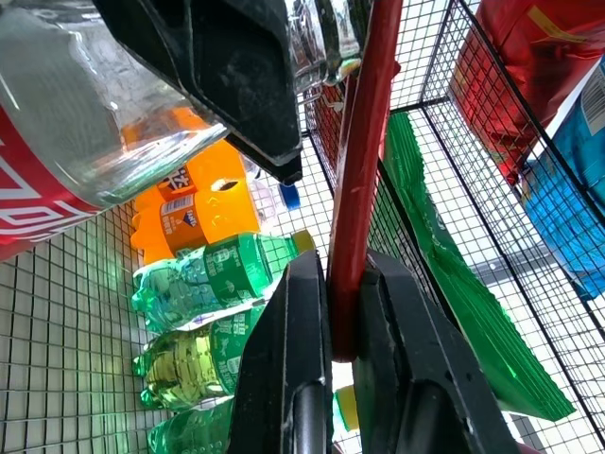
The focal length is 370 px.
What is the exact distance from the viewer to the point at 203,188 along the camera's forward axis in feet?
1.372

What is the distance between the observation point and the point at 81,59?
8.3cm

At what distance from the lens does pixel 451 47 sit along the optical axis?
42.8 cm

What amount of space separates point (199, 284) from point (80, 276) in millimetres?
98

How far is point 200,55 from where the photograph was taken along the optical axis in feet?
0.194

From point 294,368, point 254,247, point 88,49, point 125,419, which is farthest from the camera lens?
point 254,247

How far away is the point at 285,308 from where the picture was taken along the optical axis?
0.072 metres

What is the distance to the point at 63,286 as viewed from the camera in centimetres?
25.5

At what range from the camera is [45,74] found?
0.080m

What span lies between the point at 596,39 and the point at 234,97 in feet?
1.148

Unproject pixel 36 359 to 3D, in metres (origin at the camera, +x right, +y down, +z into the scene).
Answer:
(-0.152, 0.078, 0.211)

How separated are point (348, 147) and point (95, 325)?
27.7 centimetres

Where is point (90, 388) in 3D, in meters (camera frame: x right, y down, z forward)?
(-0.142, 0.111, 0.249)

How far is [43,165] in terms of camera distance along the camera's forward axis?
0.271 feet

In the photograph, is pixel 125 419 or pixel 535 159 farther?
pixel 535 159

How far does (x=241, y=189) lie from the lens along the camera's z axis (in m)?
0.405

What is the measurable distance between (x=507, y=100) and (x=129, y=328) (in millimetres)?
408

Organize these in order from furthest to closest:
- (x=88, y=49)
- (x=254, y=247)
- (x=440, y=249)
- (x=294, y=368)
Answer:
(x=254, y=247), (x=440, y=249), (x=88, y=49), (x=294, y=368)

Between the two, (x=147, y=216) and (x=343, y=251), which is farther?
(x=147, y=216)

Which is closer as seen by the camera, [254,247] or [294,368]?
[294,368]

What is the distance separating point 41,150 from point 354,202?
7.0cm

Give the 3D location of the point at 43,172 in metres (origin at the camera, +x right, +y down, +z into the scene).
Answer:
(-0.058, -0.012, 0.084)

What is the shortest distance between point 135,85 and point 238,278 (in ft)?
0.865
